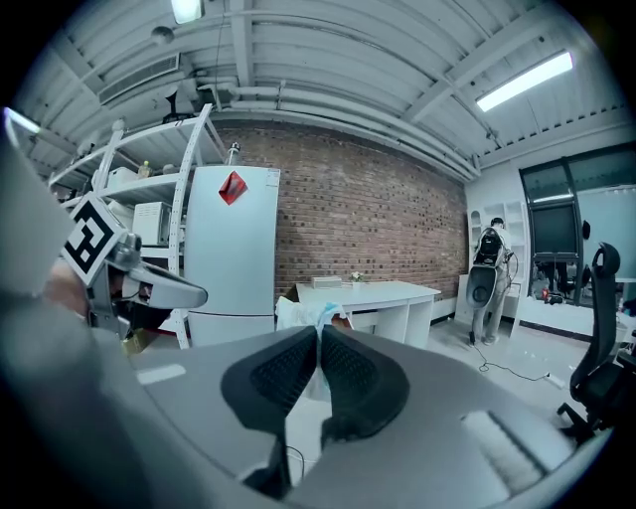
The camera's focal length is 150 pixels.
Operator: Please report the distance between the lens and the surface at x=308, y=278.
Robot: ~1.433 metres
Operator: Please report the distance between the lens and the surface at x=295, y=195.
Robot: ~1.402 metres
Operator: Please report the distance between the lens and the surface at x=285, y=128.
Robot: ~1.365 metres
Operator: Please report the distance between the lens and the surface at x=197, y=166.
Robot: ~0.719 metres
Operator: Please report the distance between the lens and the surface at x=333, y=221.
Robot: ~1.496 metres
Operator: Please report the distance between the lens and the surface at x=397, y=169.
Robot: ~1.709 metres
